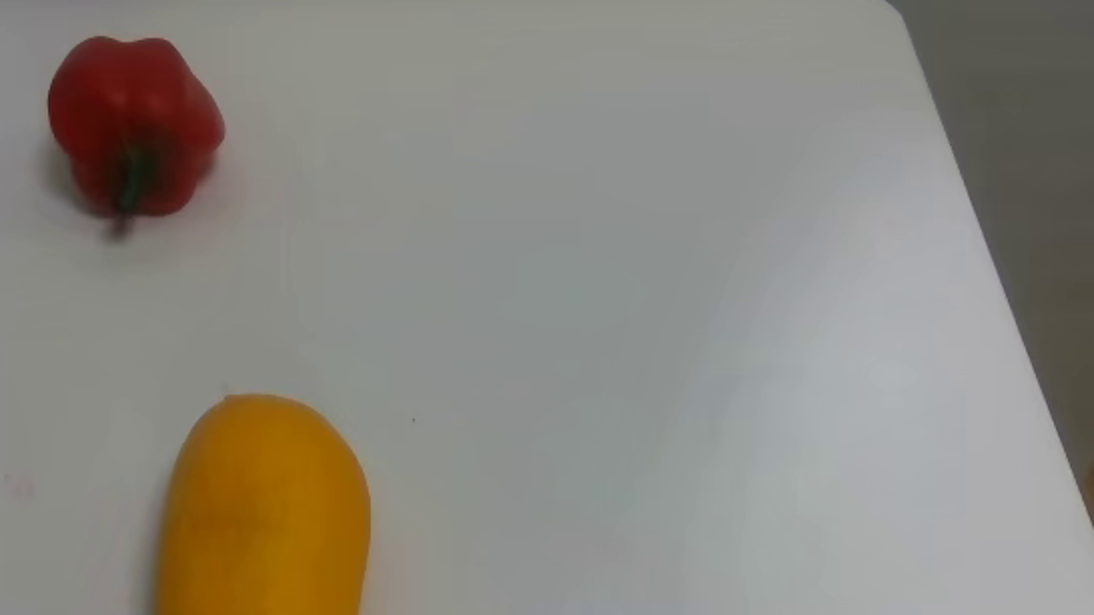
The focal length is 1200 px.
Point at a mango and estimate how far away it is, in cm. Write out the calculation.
Location: (261, 569)
Edge pixels: (157, 557), (364, 583)
Size in the image = √((364 - 157)² + (583 - 557)²) = 209 px
Physical size ≈ 6.5 cm
Depth = focal length · physical size / size in the image = 1200 · 6.5 / 209 = 37.3 cm
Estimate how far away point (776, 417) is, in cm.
47.2
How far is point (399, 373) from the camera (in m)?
0.48
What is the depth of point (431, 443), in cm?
46.0
